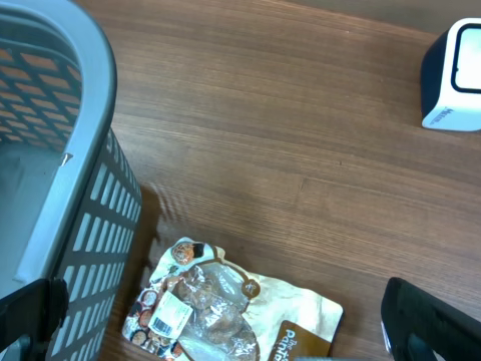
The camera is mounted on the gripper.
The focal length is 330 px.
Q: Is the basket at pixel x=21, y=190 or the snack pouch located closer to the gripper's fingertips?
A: The snack pouch.
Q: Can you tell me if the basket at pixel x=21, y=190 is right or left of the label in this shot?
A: Left.
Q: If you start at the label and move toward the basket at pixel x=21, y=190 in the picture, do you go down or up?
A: Up.
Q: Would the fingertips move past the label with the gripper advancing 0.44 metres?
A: Yes.
